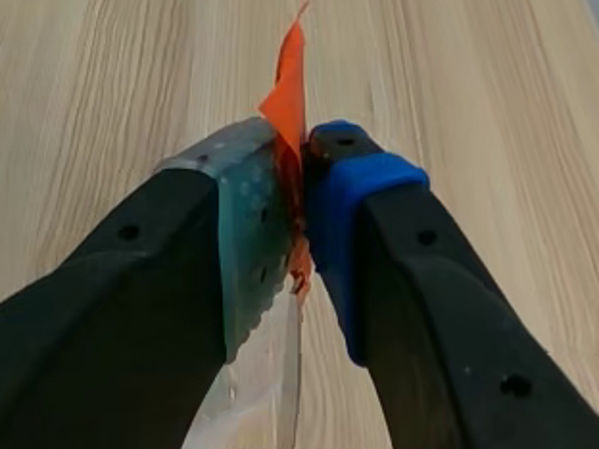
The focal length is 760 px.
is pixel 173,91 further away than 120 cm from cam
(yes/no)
No
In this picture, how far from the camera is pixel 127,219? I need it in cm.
9 cm
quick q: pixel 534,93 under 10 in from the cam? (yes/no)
No
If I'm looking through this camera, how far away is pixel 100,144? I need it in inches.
20 in
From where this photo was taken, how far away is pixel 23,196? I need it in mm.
478 mm
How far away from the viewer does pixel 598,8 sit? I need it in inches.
32 in
